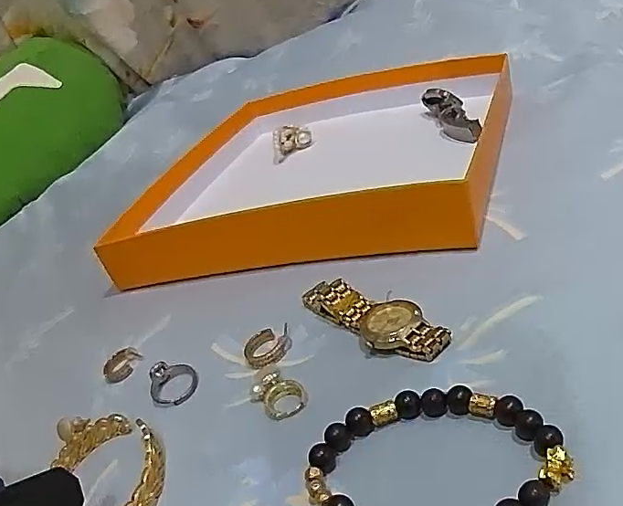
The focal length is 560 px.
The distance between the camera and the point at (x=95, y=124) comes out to 70.6cm.
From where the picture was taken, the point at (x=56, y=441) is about 22.8cm away.
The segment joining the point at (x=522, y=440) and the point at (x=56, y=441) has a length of 19.8cm.
